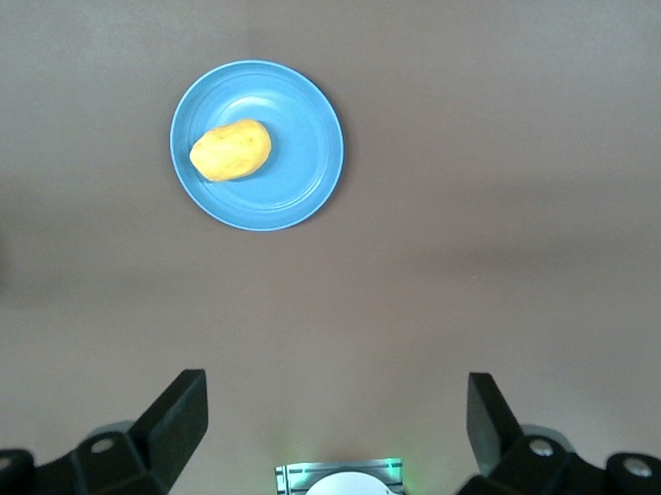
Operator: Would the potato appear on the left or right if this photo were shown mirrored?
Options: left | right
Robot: right
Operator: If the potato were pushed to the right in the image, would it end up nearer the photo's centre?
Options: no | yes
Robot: yes
